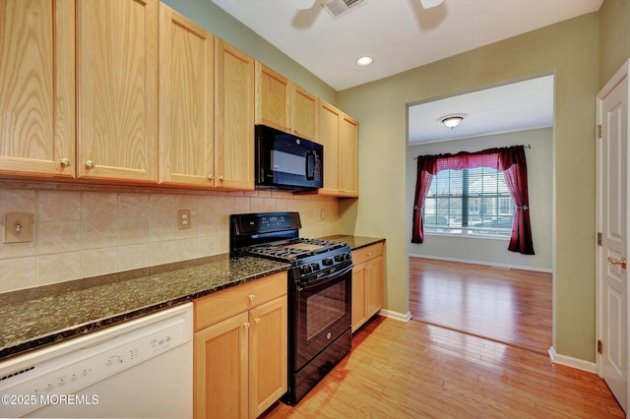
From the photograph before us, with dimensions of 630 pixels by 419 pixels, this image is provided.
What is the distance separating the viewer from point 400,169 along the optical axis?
9.44ft

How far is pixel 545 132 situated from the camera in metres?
4.82

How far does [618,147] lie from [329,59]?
2.31 metres

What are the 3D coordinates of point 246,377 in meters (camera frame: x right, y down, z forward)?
(-0.37, 0.90, 1.39)

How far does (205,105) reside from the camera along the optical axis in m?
1.54

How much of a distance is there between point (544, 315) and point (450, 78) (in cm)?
291

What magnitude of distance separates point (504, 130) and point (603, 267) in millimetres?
4103

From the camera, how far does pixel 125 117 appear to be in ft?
3.97

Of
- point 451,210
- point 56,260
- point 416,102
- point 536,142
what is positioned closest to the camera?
point 56,260

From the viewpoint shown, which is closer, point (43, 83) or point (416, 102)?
point (43, 83)

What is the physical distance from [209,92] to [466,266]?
5714 mm

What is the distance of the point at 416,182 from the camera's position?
20.2 feet

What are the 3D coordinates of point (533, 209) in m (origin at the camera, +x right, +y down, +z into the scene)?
(4.17, -0.01, 4.98)

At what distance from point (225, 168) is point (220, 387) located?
3.92 feet

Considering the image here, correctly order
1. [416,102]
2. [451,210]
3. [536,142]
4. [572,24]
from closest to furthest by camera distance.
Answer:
[572,24], [416,102], [536,142], [451,210]

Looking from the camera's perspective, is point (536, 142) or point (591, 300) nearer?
point (591, 300)

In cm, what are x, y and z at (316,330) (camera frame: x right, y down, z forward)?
(1, 86, 183)

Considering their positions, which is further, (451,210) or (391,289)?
(451,210)

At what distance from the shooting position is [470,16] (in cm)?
201

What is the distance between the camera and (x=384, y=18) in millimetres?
2021

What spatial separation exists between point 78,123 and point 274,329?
4.54ft

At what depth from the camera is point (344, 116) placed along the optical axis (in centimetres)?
289

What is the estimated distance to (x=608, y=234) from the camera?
1762mm
